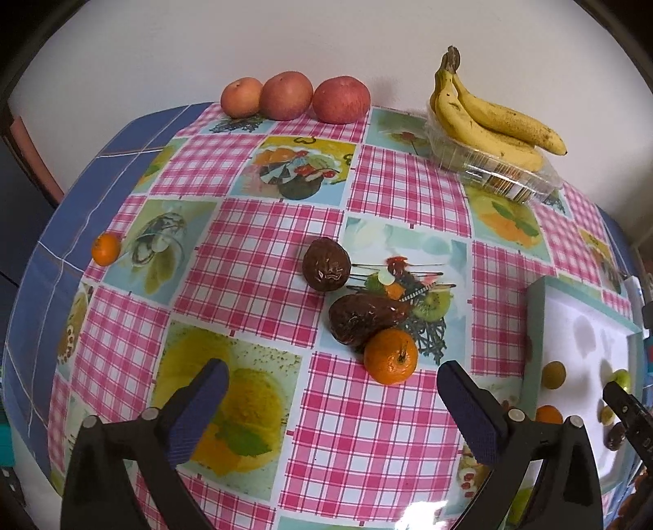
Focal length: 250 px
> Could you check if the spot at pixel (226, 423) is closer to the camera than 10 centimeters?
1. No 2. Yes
1
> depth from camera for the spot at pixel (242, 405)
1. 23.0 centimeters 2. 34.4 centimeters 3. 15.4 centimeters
3
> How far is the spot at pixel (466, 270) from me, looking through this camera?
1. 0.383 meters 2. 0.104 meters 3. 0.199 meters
3
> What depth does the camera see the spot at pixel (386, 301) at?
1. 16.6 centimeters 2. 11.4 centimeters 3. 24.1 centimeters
1
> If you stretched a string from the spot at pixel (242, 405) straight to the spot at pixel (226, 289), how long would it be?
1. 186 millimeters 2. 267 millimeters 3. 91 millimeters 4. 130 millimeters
3
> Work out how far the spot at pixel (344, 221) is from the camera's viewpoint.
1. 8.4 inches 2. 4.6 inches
1
